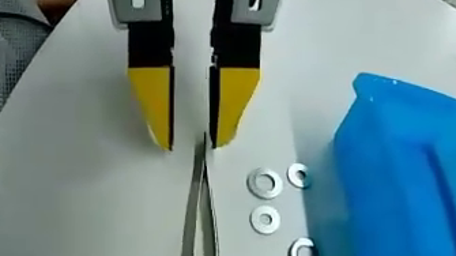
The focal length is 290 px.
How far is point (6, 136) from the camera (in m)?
0.16
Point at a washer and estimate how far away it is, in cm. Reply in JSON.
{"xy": [263, 172], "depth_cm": 16.3}
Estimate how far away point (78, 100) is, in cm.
18.3
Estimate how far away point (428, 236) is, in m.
0.14
